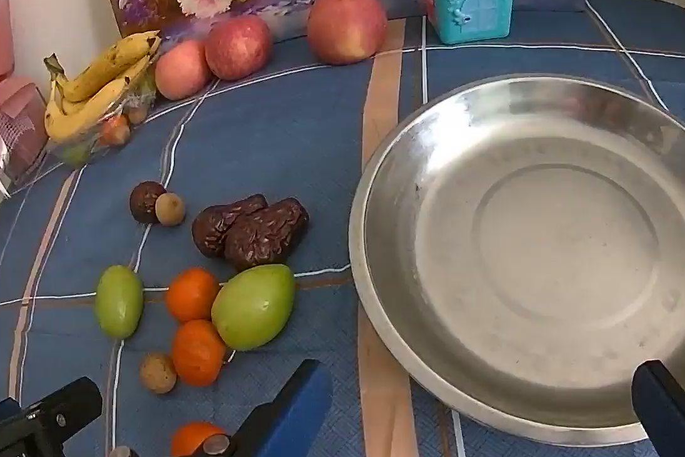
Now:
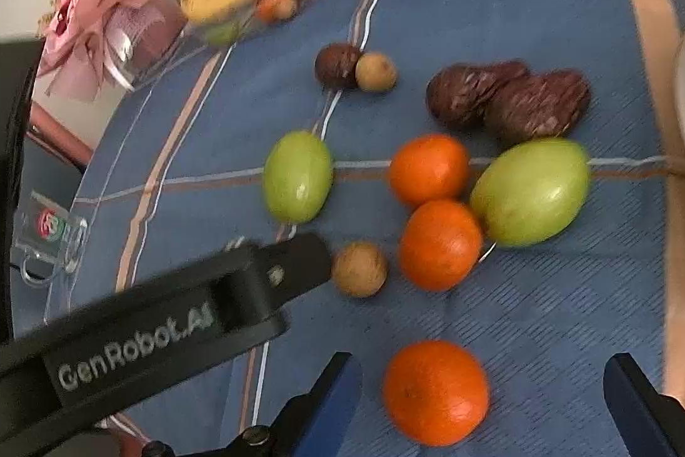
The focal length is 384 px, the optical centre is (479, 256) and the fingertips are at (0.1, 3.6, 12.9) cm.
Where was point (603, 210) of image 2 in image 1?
[312, 313]
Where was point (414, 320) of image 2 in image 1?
[195, 408]
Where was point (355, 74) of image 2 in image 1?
[155, 211]
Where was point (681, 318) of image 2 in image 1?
[373, 393]
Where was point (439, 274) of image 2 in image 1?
[195, 375]
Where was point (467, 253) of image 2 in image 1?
[210, 358]
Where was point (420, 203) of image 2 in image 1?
[184, 322]
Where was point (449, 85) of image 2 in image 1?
[202, 227]
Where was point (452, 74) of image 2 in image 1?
[204, 217]
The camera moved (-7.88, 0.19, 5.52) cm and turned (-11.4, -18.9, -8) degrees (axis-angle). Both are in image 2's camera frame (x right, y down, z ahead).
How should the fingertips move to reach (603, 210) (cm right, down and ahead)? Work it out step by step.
Same point in image 1: (312, 313)
Lens distortion: too large to triangulate
Estimated depth ≈ 16.1 cm
Right of the camera ≈ 5.4 cm
Down from the camera ≈ -2.0 cm
Offset = (right, down, depth) − fingertips = (5.4, -2.0, 16.1) − (0.1, 3.6, 12.9) = (5.3, -5.6, 3.2) cm
Would closing now pinch that exact spot? no
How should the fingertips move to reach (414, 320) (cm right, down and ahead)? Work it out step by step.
Same point in image 1: (195, 408)
Lens distortion: too large to triangulate
Estimated depth ≈ 16.4 cm
Right of the camera = (x − centre x) × depth / focal length = (414 − 479) × 16.4 / 384 = -2.8 cm
Down from the camera = (y − centre y) × depth / focal length = (320 − 256) × 16.4 / 384 = 2.7 cm
Offset = (right, down, depth) − fingertips = (-2.8, 2.7, 16.4) − (0.1, 3.6, 12.9) = (-2.9, -0.9, 3.5) cm
Would closing now pinch that exact spot? no
